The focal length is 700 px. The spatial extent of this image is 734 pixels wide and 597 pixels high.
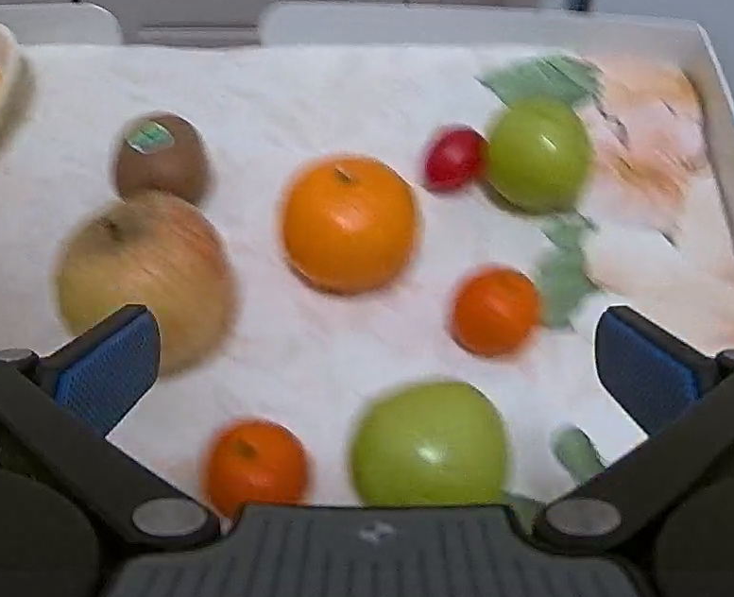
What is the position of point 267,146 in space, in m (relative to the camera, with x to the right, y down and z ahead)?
(-0.054, -0.082, 0.374)

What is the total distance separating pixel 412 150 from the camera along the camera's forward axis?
367mm

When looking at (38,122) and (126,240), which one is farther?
(38,122)

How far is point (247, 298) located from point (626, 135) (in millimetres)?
219

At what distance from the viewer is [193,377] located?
11.43 inches

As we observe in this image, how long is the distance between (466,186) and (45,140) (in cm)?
25.2

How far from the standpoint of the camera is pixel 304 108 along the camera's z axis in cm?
39.2

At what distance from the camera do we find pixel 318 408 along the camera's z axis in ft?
0.917

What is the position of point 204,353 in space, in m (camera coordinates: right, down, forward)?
(-0.069, 0.025, 0.296)

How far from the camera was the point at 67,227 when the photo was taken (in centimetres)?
34.6

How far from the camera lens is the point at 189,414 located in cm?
27.9

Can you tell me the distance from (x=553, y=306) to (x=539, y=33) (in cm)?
18.0

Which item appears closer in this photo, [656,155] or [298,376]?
[298,376]

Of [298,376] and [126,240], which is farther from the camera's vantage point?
[298,376]

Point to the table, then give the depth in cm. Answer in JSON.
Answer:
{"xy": [268, 96], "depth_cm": 40.0}

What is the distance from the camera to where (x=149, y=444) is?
271 millimetres

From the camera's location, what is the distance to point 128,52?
43.4 centimetres
